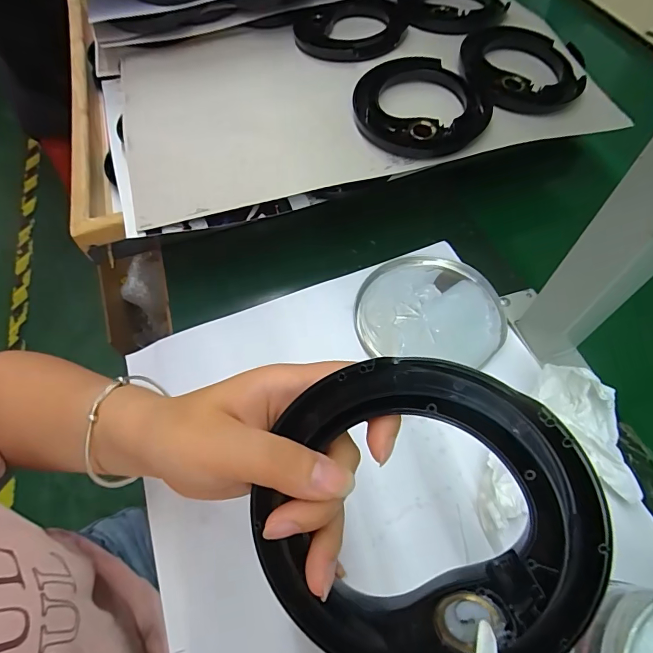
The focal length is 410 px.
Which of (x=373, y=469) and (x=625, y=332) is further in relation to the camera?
(x=625, y=332)

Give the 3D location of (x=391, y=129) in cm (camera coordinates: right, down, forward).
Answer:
(6.4, -19.2, 40.5)

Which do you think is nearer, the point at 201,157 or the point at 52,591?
the point at 52,591

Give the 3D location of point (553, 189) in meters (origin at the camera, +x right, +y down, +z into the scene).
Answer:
(0.317, -0.191, 0.577)

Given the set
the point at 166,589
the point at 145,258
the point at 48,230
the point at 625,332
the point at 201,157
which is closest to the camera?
the point at 166,589

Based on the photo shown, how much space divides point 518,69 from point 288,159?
262 mm

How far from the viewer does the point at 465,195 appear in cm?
50.4

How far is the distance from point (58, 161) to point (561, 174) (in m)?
1.177

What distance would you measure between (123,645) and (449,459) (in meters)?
0.246

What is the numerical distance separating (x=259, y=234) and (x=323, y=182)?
0.117 m

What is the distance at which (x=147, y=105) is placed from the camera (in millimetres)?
450

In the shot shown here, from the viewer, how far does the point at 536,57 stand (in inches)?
17.68

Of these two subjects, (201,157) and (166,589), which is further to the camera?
(201,157)

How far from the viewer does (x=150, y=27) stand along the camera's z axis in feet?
1.572

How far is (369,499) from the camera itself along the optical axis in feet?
0.998

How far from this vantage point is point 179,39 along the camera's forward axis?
509 mm

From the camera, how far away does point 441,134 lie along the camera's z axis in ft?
1.287

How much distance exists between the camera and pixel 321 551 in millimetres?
167

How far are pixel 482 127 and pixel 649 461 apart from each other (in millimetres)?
324

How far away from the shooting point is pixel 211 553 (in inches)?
11.64

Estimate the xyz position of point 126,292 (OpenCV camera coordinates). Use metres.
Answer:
(-0.463, -0.078, 0.958)

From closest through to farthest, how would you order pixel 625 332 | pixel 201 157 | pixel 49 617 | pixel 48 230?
1. pixel 49 617
2. pixel 201 157
3. pixel 625 332
4. pixel 48 230

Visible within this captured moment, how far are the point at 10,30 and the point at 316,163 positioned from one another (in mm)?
982
